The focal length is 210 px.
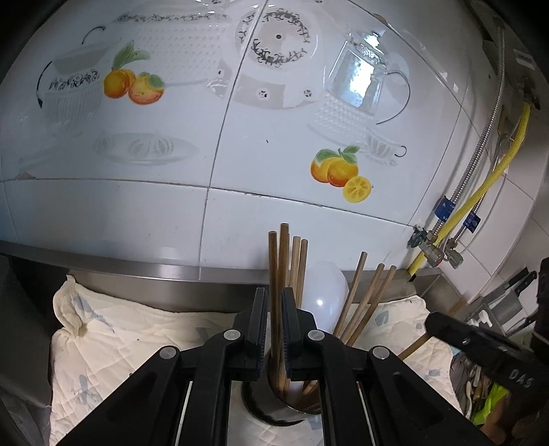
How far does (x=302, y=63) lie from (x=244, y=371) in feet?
0.741

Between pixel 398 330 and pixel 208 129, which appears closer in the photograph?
pixel 208 129

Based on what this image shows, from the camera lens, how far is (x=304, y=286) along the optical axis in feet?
0.772

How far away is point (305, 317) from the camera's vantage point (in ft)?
0.312

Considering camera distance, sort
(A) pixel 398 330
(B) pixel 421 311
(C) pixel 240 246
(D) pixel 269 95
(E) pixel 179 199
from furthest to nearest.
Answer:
1. (B) pixel 421 311
2. (A) pixel 398 330
3. (C) pixel 240 246
4. (E) pixel 179 199
5. (D) pixel 269 95

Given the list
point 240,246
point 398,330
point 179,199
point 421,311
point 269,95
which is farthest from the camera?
point 421,311

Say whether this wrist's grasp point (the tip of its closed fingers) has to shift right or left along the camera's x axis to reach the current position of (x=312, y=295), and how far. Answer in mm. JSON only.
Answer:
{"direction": "right", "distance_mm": 42}

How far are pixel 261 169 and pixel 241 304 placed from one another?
18.7 centimetres

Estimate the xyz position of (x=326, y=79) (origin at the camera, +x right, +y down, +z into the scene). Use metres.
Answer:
(0.050, -0.153, 0.158)

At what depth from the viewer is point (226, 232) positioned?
0.242 meters

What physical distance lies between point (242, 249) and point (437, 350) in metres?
0.524

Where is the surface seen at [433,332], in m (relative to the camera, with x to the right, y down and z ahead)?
(0.119, 0.071, 0.114)

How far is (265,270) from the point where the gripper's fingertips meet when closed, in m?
0.164

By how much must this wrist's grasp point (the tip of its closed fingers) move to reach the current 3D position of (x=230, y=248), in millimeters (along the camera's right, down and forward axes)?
(-55, -21, 128)

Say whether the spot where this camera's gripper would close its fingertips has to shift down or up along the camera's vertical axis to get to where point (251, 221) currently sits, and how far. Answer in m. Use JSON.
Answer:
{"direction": "up", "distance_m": 0.054}

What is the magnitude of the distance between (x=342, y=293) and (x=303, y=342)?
173mm

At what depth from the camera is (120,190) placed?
172 millimetres

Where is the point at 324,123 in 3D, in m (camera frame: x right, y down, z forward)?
(0.050, -0.116, 0.188)

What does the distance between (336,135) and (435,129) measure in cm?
18.2

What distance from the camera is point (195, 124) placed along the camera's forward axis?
0.521 feet

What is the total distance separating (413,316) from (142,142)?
2.086 ft

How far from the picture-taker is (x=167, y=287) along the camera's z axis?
23.5 cm

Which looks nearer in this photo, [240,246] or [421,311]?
[240,246]

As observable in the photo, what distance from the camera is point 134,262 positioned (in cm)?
22.6

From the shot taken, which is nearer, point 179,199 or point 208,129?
point 208,129

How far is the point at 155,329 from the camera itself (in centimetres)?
25.6

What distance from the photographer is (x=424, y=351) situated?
1.172 ft
